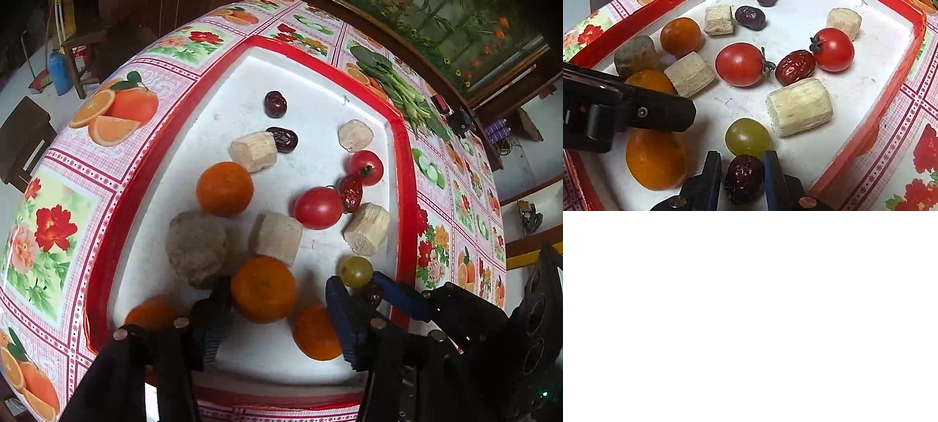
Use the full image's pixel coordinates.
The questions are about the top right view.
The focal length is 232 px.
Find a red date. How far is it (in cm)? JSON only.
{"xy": [795, 67], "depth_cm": 14.8}
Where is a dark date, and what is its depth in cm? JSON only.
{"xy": [744, 179], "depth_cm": 10.9}
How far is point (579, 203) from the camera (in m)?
0.12
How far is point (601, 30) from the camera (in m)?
0.22
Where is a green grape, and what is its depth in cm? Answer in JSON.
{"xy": [747, 137], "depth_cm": 12.3}
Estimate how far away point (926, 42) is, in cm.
17.5
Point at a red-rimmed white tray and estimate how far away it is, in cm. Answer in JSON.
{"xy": [918, 36], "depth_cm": 14.7}
